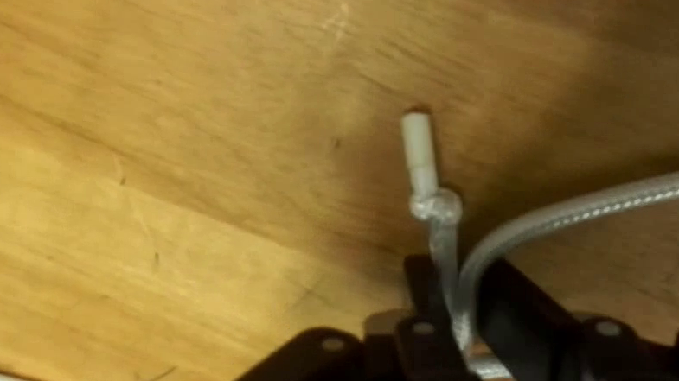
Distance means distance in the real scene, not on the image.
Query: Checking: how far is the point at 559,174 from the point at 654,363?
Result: About 5.7 cm
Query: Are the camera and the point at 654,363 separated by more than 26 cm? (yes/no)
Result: No
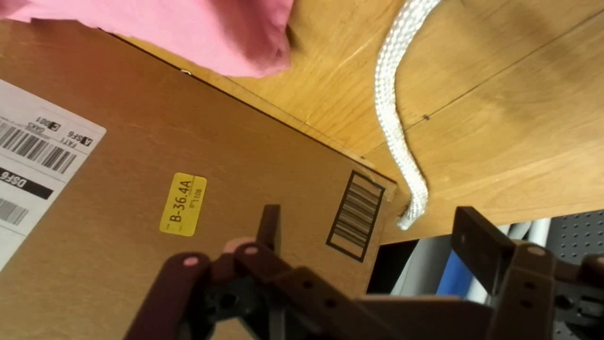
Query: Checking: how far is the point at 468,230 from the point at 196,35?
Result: About 15.5 cm
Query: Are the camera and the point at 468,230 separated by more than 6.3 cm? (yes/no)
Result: Yes
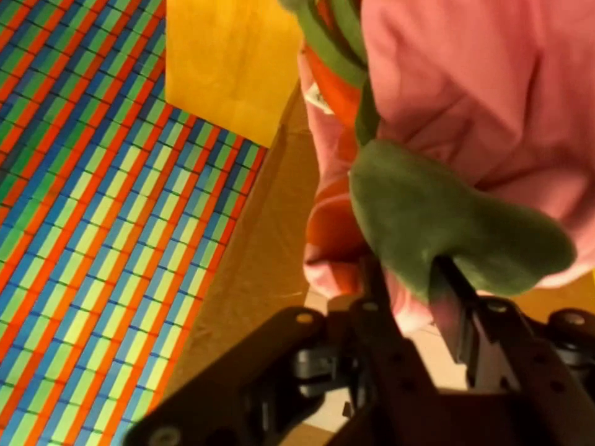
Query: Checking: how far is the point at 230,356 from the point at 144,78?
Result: About 60.0 cm
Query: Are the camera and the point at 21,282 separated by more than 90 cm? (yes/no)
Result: No
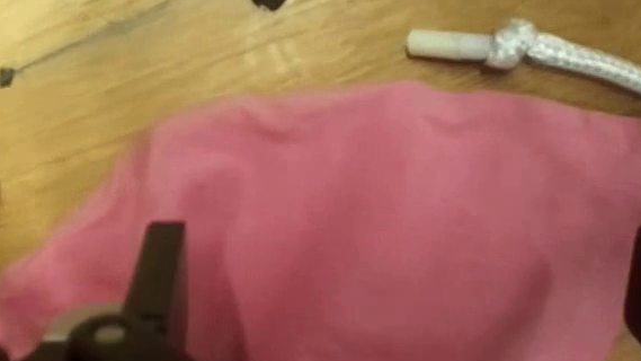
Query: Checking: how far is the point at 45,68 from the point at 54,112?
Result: About 1.1 cm
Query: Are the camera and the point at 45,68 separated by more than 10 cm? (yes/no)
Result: Yes
